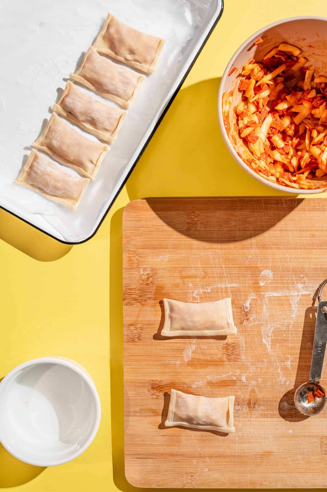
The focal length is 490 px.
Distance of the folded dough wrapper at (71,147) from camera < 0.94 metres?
yes
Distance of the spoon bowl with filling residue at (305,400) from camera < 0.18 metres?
no
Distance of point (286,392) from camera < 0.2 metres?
no
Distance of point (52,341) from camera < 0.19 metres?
no
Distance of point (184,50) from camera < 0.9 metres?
yes
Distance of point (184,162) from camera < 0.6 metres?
yes
